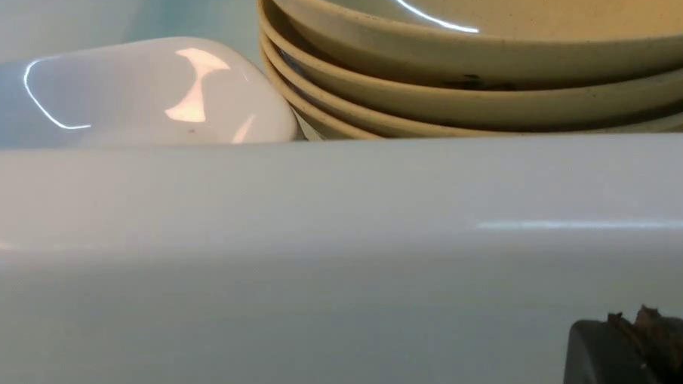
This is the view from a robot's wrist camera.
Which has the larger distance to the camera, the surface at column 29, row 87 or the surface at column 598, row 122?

the surface at column 29, row 87

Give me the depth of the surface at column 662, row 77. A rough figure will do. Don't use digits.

twenty-two centimetres

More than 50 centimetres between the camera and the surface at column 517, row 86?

no

